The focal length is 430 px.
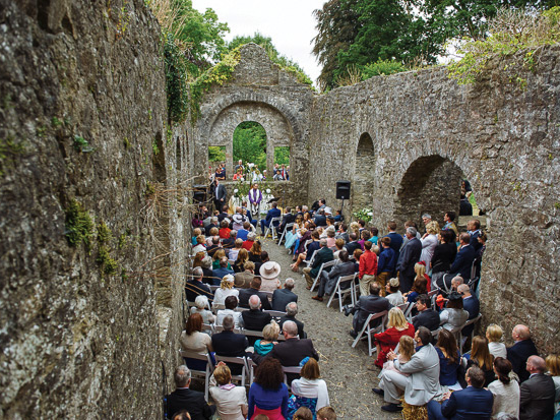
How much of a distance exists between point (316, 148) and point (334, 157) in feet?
7.15

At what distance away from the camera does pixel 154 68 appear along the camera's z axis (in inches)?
175

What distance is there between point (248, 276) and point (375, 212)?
199 inches

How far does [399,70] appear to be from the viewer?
15.3 m

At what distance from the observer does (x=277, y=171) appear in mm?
20850

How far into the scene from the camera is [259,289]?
7.07m

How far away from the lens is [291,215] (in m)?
13.0

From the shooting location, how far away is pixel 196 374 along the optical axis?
17.7 ft

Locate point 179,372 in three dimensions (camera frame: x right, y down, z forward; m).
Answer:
(-0.99, 1.60, 4.16)

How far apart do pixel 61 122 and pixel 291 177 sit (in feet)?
52.4

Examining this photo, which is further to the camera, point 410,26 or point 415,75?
point 410,26

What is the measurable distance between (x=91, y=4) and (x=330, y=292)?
7152 millimetres

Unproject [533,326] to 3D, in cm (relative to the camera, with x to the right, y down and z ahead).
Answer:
(321, 148, 550)

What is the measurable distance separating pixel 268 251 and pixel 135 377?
30.2 feet

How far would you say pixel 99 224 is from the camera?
2.30 metres

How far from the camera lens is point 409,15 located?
77.7ft

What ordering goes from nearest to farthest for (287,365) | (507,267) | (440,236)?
(287,365) < (507,267) < (440,236)

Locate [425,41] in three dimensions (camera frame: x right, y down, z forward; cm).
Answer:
(771, -897, 2287)

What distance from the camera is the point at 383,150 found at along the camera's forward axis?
34.0ft

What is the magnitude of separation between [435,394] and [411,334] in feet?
3.29

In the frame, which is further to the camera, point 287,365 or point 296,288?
point 296,288

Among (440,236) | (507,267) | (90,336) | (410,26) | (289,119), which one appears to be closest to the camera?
(90,336)

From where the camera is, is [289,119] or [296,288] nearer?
[296,288]
